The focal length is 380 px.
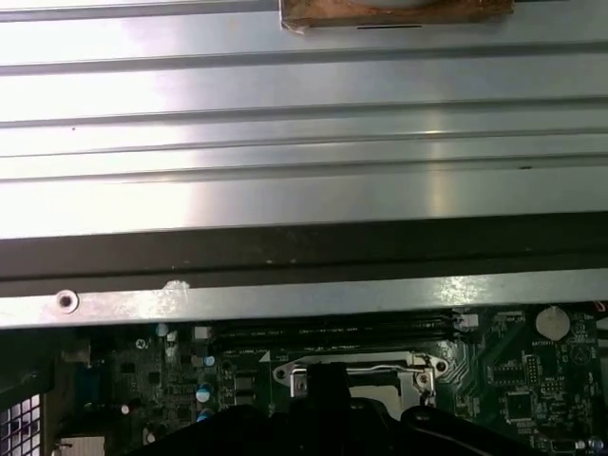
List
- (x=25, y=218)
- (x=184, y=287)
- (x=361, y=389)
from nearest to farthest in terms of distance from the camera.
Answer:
1. (x=184, y=287)
2. (x=361, y=389)
3. (x=25, y=218)

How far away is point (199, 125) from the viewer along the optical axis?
0.836 ft

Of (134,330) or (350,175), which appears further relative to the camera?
(350,175)

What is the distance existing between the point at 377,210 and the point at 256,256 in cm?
18.6

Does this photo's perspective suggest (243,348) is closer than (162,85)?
Yes

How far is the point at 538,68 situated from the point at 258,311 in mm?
281

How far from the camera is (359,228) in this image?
0.252ft

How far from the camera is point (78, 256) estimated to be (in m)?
0.077

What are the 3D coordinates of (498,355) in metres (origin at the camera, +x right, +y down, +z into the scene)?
(0.116, 0.074, 0.222)

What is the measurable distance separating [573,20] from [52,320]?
0.343m

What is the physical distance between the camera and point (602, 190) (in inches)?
10.01

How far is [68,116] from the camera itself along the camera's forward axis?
0.835ft

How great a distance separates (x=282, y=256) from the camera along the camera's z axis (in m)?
0.076

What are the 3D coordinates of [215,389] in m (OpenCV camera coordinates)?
(-0.051, 0.092, 0.219)

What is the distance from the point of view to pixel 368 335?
0.221 meters

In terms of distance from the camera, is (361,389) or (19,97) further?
(19,97)

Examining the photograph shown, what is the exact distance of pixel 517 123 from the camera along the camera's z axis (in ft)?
0.842

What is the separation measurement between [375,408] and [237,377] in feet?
0.420

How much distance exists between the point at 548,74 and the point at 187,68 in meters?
0.249

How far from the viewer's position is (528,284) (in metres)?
0.076

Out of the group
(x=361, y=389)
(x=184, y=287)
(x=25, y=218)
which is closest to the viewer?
(x=184, y=287)

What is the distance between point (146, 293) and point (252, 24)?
24.1 cm

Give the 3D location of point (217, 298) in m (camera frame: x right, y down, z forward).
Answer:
(-0.017, 0.014, 0.077)
